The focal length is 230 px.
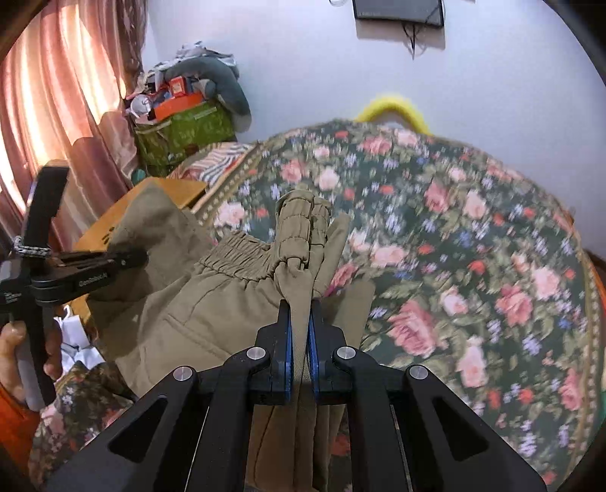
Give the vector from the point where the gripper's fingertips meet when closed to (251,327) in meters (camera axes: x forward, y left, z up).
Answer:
(0.003, 0.028, -0.009)

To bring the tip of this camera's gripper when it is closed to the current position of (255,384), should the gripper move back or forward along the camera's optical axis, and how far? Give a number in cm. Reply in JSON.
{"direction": "back", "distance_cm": 6.5}

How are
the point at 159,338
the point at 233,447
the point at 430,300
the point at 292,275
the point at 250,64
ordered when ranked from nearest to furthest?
the point at 233,447
the point at 292,275
the point at 159,338
the point at 430,300
the point at 250,64

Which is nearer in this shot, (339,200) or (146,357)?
(146,357)

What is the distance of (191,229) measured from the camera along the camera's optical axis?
26.1cm

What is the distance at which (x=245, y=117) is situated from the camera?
1307 millimetres

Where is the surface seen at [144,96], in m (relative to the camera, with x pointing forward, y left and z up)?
(1.082, 1.034, 1.059)

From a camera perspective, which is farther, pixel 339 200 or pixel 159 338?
pixel 339 200

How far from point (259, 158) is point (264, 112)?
101.2 cm

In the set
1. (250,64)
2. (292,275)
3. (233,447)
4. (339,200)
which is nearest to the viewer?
(233,447)

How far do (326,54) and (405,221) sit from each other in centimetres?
105.7

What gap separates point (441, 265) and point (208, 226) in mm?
339

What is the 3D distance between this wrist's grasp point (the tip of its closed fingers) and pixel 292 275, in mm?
23

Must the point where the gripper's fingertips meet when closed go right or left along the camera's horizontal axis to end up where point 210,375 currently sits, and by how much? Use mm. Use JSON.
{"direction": "left", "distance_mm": 30}

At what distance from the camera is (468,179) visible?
0.309m

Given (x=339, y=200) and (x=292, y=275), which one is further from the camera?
(x=339, y=200)

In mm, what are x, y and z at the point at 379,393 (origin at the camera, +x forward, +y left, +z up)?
(55, -24, -41)

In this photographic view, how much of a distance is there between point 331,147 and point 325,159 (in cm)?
3.5

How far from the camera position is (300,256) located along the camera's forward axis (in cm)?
13.7

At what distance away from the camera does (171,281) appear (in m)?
0.212

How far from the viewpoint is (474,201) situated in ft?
0.952

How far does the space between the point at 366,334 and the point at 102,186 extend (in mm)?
1606

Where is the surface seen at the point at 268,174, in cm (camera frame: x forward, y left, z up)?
(41.3, 5.1, 14.1)

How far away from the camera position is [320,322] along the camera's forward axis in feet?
0.324

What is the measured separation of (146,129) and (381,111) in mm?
1342

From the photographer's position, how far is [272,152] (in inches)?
17.97

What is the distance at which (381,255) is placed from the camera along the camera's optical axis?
0.317 meters
